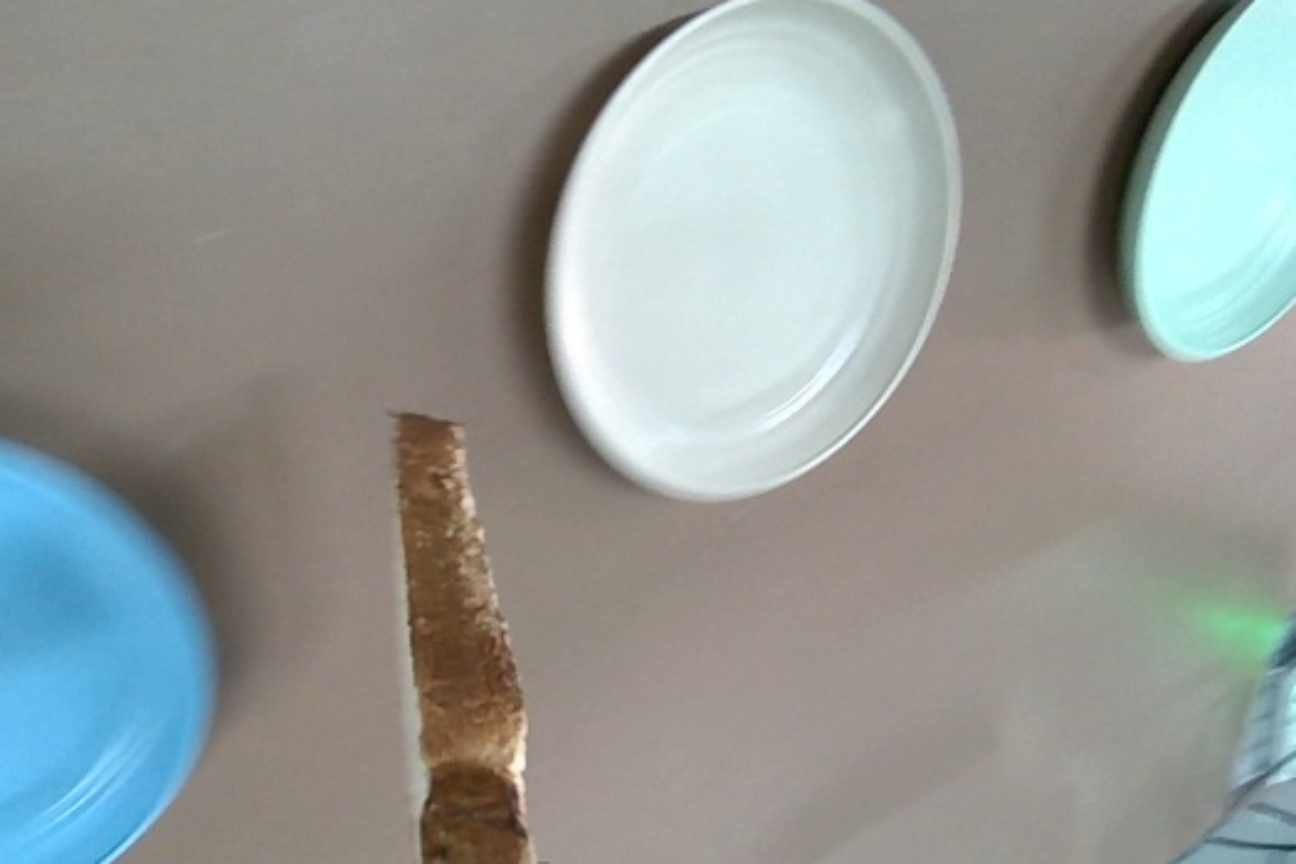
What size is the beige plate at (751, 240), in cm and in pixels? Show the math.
Actual size ≈ 20.3 cm
Opposite edges: (634, 480), (872, 5)
Size in pixels = √((872 − 634)² + (480 − 5)²) = 531 px
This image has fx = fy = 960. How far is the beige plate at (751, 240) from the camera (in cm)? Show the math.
Distance = focal length × actual size ÷ size in pixels = 960 × 20.3 ÷ 531 = 36.7 cm
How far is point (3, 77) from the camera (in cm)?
27.2
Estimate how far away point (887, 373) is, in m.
0.446
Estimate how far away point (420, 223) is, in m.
0.343
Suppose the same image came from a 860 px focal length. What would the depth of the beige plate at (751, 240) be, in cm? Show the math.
Distance = focal length × actual size ÷ size in pixels = 860 × 20.3 ÷ 531 = 32.9 cm
